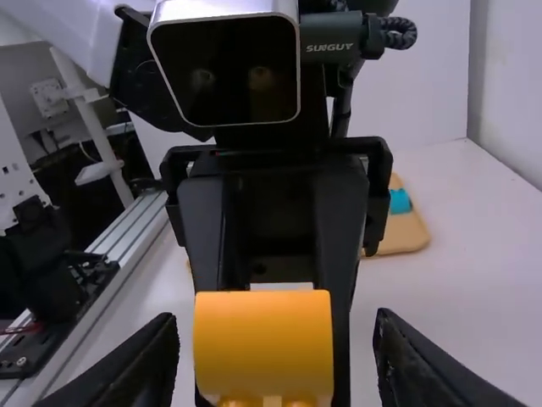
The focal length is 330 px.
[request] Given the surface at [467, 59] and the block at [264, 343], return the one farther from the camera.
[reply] The surface at [467, 59] is deeper.
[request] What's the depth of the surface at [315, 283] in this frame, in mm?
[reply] Somewhere near 111 mm.
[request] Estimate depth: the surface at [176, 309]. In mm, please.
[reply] It's 472 mm away.
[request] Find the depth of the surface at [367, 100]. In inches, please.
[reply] Roughly 29.7 in from the viewpoint.
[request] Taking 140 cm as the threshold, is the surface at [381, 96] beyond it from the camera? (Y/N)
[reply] N
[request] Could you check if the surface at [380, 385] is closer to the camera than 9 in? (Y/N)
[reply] Y
